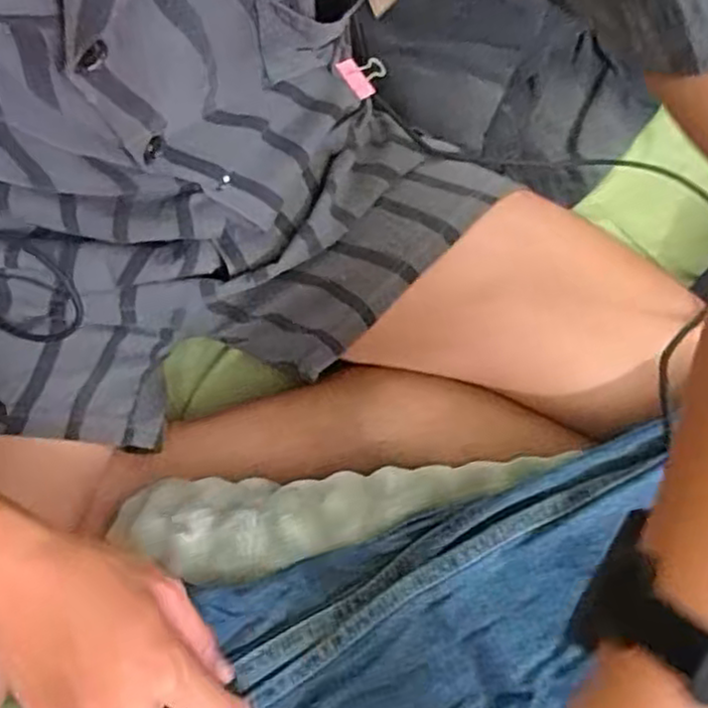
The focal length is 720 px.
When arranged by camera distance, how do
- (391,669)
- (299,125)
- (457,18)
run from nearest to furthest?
(391,669)
(299,125)
(457,18)

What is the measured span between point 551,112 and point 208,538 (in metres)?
0.563

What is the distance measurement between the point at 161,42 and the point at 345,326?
0.315 m

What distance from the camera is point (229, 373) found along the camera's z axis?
0.669m

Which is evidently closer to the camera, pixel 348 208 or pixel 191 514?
pixel 191 514

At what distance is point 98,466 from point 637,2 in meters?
0.473

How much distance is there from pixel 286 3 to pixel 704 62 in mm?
178

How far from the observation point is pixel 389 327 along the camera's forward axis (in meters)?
0.553

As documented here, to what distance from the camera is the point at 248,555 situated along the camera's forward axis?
1.577 feet

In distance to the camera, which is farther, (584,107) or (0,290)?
(584,107)

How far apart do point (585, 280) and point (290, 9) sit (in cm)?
30.9

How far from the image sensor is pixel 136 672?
1.152ft

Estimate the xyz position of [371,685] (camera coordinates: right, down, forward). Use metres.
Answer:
(0.010, 0.201, 0.459)

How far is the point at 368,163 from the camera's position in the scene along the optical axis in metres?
0.564

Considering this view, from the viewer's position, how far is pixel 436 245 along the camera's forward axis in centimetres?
54.4

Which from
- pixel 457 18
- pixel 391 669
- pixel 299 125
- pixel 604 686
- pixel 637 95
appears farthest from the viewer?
pixel 637 95

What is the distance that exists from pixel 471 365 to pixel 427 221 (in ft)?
0.379

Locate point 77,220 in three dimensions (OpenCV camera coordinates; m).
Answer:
(-0.192, -0.092, 0.481)

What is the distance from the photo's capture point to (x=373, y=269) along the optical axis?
0.549 meters

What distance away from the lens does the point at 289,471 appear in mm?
570

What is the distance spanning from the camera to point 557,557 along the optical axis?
0.470 meters

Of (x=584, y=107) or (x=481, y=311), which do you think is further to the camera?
(x=584, y=107)

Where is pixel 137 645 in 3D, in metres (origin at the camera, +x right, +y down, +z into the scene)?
(-0.105, 0.140, 0.356)
